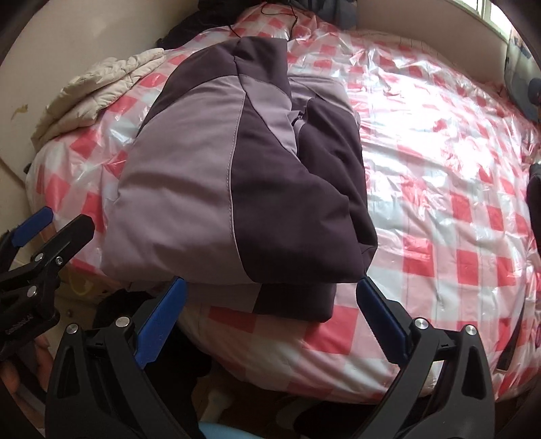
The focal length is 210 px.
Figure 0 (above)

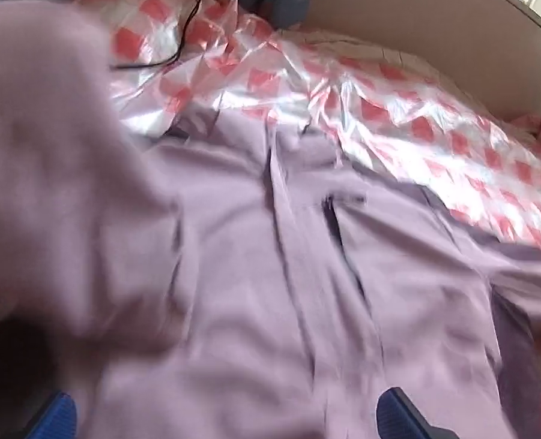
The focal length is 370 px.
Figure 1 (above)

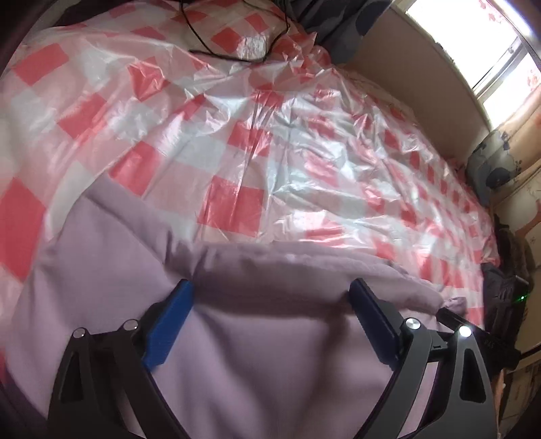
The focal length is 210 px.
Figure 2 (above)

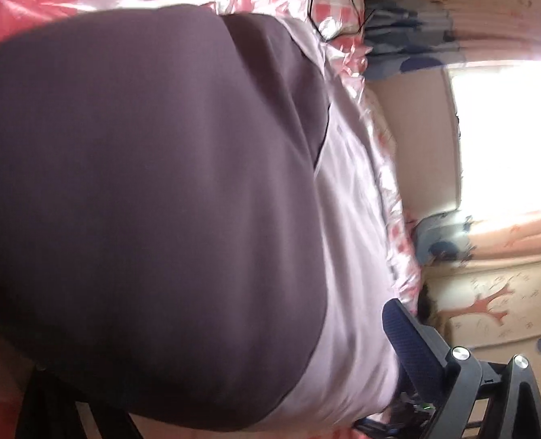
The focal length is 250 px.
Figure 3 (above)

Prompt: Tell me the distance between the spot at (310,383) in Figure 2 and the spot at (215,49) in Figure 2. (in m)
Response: 0.441 meters

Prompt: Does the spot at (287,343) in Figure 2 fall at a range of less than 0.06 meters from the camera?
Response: No

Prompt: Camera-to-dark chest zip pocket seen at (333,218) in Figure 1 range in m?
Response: 0.364 meters

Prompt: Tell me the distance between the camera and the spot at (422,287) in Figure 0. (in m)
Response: 0.246 meters

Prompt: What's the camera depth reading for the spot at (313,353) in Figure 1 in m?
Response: 0.268 meters

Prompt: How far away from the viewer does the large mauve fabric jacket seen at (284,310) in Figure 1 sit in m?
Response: 0.289 meters

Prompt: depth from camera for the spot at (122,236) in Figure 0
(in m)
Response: 0.184 meters

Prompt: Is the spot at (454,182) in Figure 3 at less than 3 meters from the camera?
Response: Yes

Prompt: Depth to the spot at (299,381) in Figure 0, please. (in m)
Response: 0.225 meters

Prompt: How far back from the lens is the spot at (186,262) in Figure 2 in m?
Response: 0.119 meters

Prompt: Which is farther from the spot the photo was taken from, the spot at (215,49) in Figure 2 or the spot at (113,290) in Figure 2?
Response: The spot at (215,49) in Figure 2

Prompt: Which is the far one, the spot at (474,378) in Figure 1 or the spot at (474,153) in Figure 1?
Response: The spot at (474,153) in Figure 1

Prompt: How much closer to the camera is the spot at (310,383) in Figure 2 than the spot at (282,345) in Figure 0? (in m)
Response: 0.145 meters

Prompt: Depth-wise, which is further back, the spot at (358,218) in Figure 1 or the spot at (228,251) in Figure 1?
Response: The spot at (358,218) in Figure 1

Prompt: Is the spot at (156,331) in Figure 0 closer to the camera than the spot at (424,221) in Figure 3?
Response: Yes

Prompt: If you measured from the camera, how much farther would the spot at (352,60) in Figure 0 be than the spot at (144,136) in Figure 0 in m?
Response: 0.315 meters

